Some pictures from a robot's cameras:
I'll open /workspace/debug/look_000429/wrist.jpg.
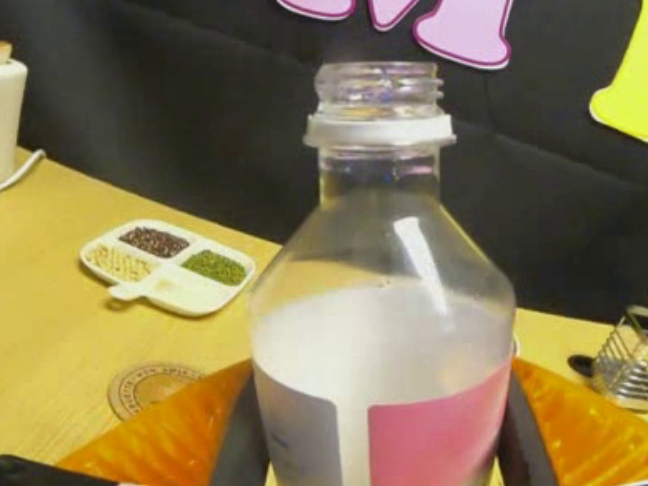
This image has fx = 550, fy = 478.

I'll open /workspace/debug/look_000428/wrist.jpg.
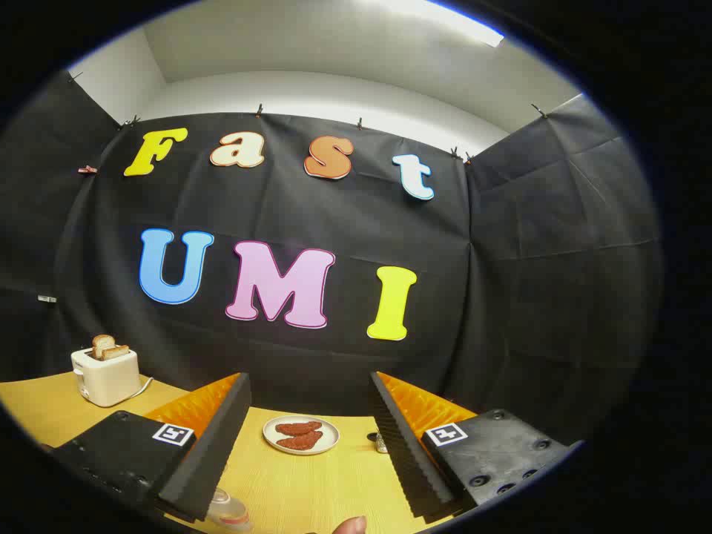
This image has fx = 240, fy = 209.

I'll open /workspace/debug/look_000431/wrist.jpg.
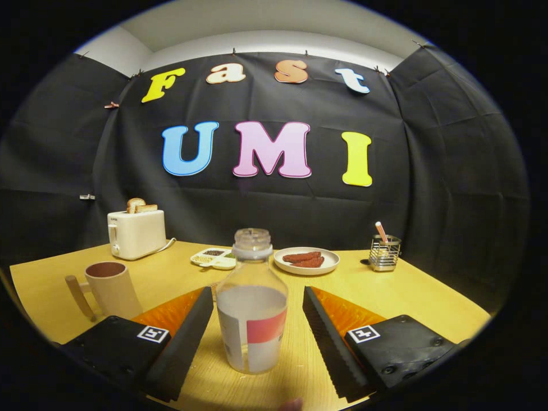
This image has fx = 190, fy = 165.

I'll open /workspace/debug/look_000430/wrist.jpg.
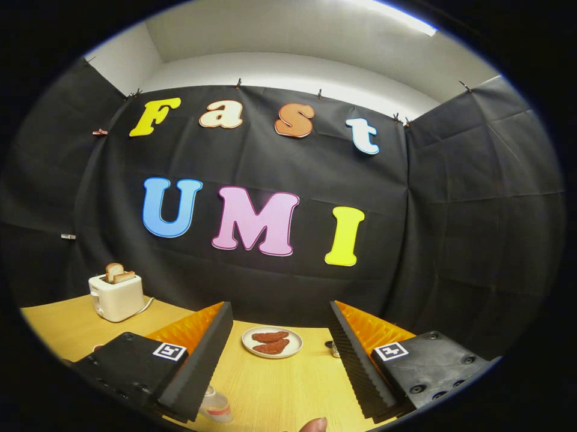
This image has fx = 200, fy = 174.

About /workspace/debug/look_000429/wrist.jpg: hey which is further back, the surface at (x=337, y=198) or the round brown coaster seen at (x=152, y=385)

the round brown coaster seen at (x=152, y=385)

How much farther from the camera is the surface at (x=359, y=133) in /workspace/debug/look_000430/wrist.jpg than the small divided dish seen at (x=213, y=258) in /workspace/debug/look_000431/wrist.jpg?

46.2 cm

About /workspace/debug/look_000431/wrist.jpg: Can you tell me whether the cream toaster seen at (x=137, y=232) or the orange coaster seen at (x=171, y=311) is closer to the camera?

the orange coaster

